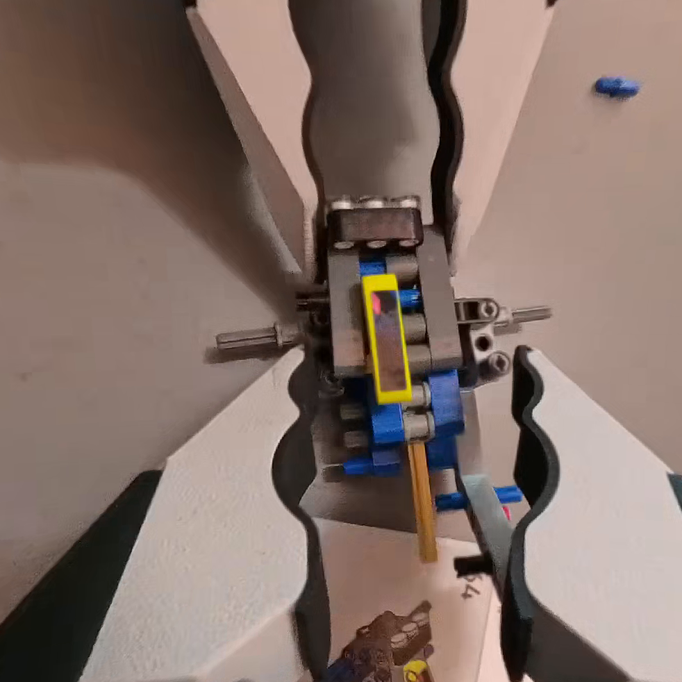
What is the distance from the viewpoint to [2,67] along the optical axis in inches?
6.98

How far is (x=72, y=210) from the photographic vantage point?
0.565 ft

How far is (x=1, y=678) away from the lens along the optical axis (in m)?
0.06

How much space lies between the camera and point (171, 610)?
69mm

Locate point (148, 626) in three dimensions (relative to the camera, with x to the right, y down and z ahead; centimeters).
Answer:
(-2.3, 3.5, 6.8)

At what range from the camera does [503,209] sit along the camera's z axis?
0.20 m

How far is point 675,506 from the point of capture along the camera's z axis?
0.08 meters

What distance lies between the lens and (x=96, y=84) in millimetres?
181

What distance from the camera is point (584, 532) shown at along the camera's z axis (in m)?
0.07

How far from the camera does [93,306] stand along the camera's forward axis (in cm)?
16.7

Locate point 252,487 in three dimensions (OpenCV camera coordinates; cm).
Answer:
(-1.3, 2.4, 8.9)
